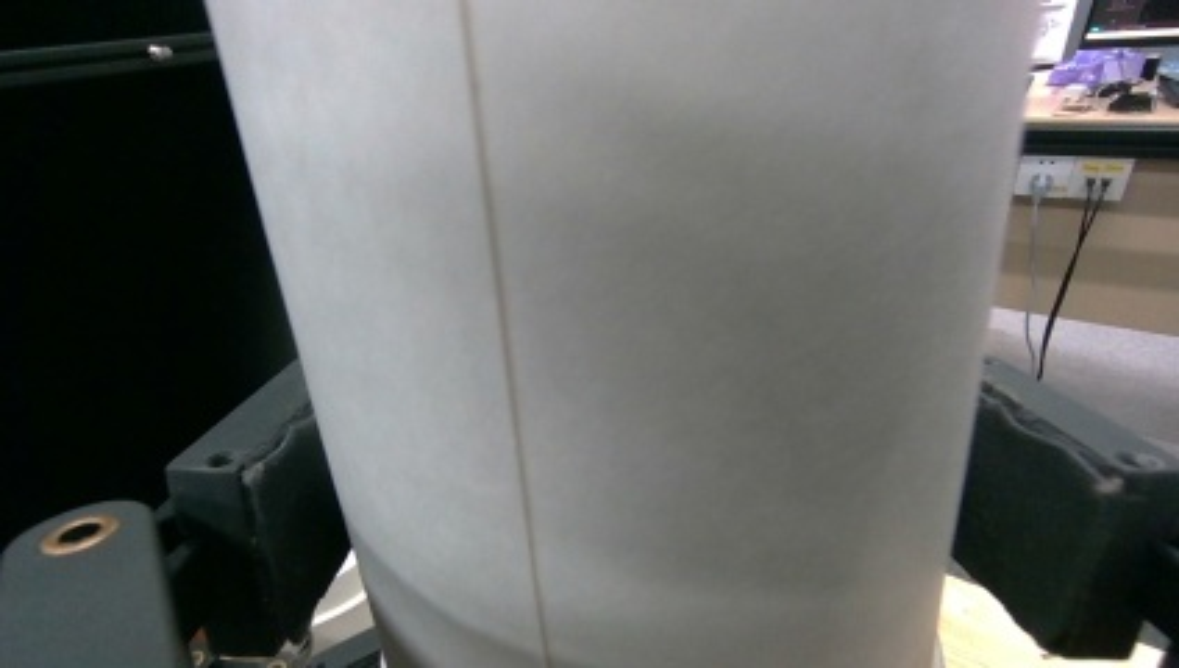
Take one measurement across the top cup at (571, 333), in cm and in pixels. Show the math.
Physical span ~ 6.4 cm
Endpoints: (293, 333), (982, 333)
Span in the image = 982 - 293 = 689 px
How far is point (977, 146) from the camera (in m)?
0.045
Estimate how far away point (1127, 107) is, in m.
1.139
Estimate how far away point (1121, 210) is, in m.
1.160
